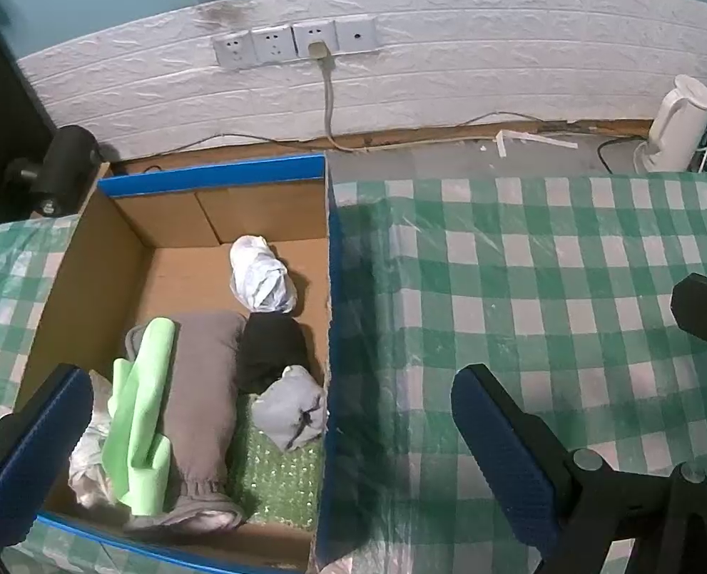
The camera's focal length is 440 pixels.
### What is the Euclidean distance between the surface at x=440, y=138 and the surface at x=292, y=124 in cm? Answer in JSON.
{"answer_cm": 36.6}

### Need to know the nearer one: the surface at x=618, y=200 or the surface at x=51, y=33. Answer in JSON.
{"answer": "surface at x=618, y=200"}

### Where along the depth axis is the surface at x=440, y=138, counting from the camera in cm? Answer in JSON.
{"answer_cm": 102.1}

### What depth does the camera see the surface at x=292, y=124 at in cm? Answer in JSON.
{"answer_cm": 98.4}

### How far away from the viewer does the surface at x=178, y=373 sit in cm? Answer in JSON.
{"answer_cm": 33.1}

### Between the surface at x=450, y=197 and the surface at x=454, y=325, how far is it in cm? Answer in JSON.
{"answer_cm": 14.0}

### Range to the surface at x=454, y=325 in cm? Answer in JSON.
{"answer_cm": 37.6}

